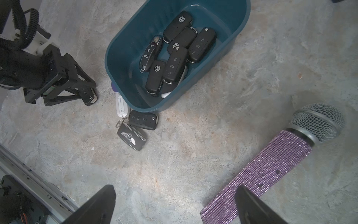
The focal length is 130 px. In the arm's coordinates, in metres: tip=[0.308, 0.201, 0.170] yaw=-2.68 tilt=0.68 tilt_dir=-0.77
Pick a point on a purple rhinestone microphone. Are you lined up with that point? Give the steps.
Purple rhinestone microphone: pixel (271, 169)
Spot straight below the gripper: (196, 160)
Error right in the image: about 0.110 m
Error up in the image: about -0.001 m
Image right, in the arm's axes = (cos(yaw), sin(yaw)) = (cos(-2.68), sin(-2.68)) = (-0.895, -0.445)
Image up, in the arm's axes = (-sin(yaw), cos(yaw)) = (0.445, -0.895)
Move = error right * image right + error up * image up = 0.110 * (-0.895, -0.445) + (-0.001) * (0.445, -0.895) = (-0.099, -0.048) m
Goal = tip + move = (0.308, 0.201) + (-0.099, -0.048) = (0.209, 0.153) m
Distance to move = sqrt((-0.099)^2 + (-0.048)^2) = 0.110 m
Lined up (within 0.02 m)? 0.110 >= 0.02, so no
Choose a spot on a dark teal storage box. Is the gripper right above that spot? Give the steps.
Dark teal storage box: pixel (120, 58)
Spot straight below the gripper: (196, 160)
Error right in the image: about -0.152 m
Error up in the image: about 0.196 m
Image right, in the arm's axes = (cos(yaw), sin(yaw)) = (cos(-2.68), sin(-2.68)) = (-0.895, -0.445)
Image up, in the arm's axes = (-sin(yaw), cos(yaw)) = (0.445, -0.895)
Move = error right * image right + error up * image up = -0.152 * (-0.895, -0.445) + 0.196 * (0.445, -0.895) = (0.223, -0.108) m
Goal = tip + move = (0.308, 0.201) + (0.223, -0.108) = (0.531, 0.093) m
Distance to move = sqrt(0.223^2 + (-0.108)^2) = 0.248 m
Lined up (within 0.02 m)? 0.248 >= 0.02, so no
